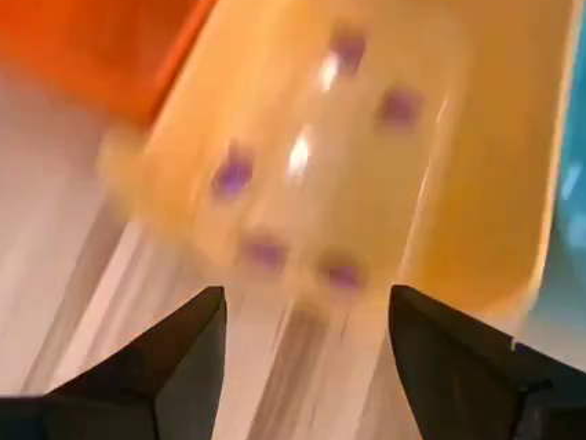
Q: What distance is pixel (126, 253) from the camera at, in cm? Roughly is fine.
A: Approx. 20 cm
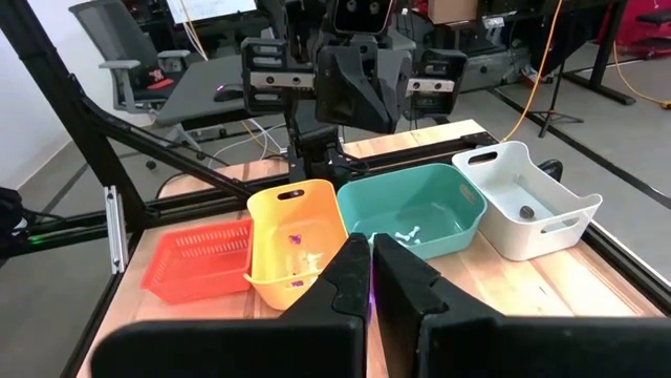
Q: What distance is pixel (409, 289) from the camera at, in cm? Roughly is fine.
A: Approx. 7 cm
